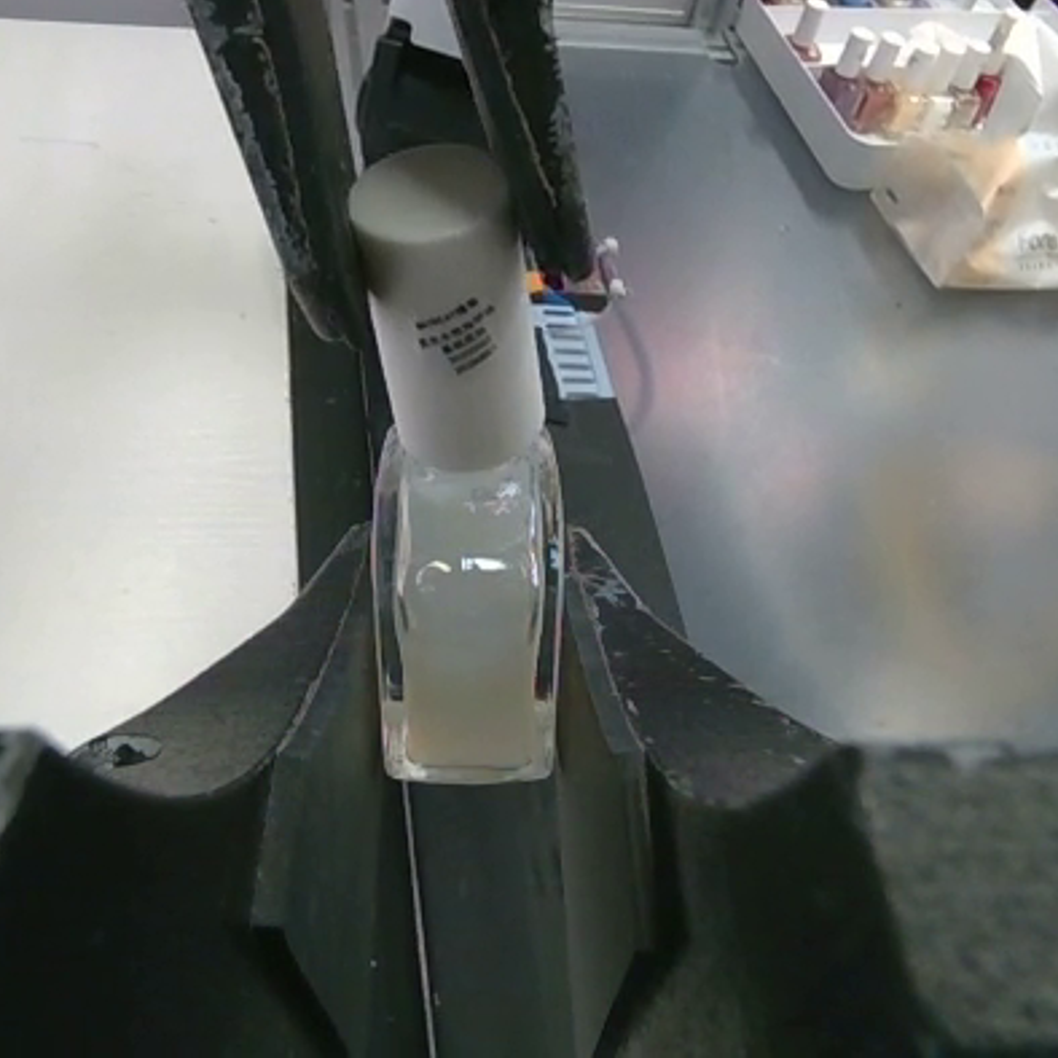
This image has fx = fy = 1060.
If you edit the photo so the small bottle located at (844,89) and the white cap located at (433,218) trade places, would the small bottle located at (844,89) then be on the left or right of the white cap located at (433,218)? left
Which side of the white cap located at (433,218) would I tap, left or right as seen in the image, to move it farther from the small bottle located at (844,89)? right
